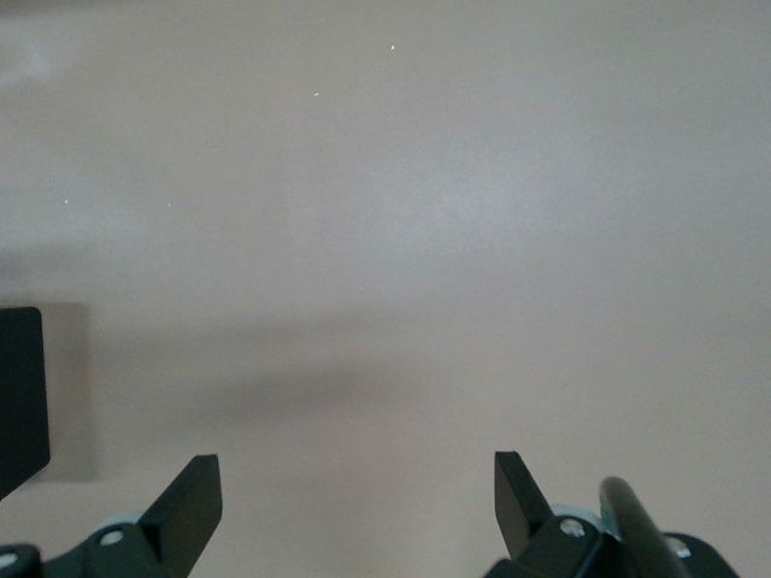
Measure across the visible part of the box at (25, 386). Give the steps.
Real size ≈ 22.1 cm
Endpoints: (25, 307), (25, 482)
Apparent size = 482 − 307 = 175 px
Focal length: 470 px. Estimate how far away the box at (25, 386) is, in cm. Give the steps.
Distance from the camera = focal length × real size ÷ apparent size = 470 × 22.1 ÷ 175 = 59.4 cm
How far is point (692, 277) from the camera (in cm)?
60.7
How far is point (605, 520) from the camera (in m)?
0.12
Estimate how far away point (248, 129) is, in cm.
60.3
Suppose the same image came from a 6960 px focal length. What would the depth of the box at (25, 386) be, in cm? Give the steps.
Distance from the camera = focal length × real size ÷ apparent size = 6960 × 22.1 ÷ 175 = 878.9 cm
